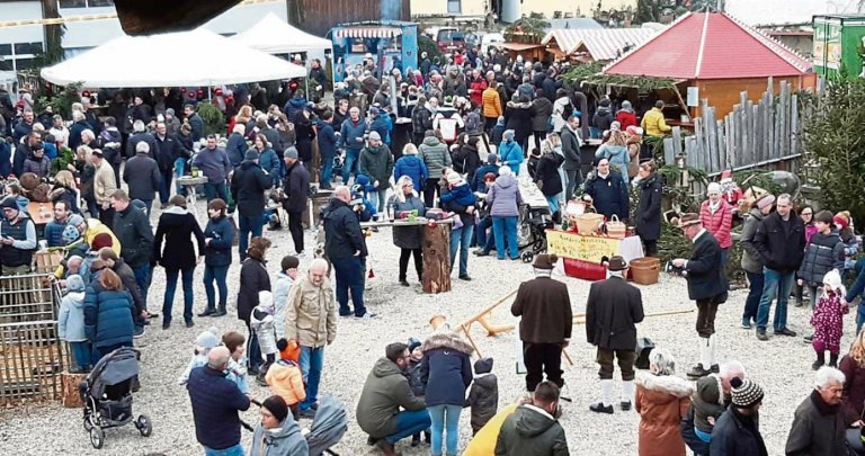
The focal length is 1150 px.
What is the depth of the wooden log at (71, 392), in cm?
1035.9
